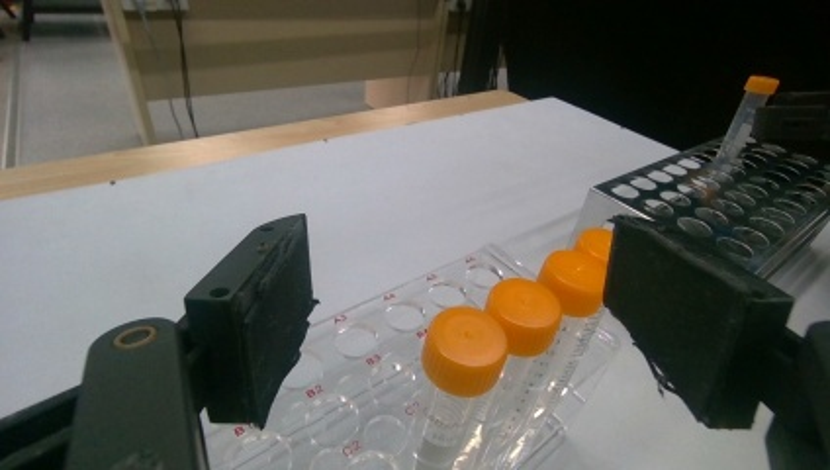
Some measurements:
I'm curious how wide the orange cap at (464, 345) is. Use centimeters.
Maybe 2 cm.
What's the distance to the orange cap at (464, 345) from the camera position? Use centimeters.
It's about 10 cm away.
